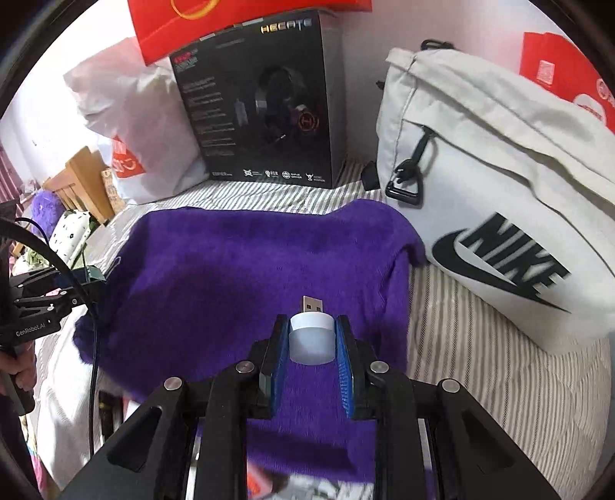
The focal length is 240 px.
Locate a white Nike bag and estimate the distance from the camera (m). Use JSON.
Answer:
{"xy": [500, 200], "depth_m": 0.126}

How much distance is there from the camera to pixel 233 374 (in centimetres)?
6.9

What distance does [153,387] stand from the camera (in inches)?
6.38

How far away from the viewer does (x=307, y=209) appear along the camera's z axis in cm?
29.3

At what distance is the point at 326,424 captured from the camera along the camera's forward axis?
14.2 cm

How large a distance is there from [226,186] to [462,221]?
0.331 m

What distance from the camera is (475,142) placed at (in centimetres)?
12.8

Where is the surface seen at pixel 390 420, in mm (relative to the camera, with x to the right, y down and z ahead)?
(20, 42, 49)

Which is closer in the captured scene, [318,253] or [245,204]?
[318,253]

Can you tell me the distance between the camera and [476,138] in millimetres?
126

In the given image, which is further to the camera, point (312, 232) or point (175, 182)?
point (175, 182)

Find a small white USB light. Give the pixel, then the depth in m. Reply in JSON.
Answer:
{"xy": [311, 335], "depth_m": 0.109}

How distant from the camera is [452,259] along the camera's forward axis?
182mm

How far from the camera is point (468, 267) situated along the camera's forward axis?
0.562 ft

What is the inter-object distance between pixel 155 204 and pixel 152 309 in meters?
0.240

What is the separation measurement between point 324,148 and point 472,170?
0.178 metres

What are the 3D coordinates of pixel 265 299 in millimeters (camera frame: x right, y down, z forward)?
(-43, 35, 212)

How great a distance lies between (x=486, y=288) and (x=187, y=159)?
0.428 metres

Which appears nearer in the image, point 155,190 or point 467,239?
point 467,239
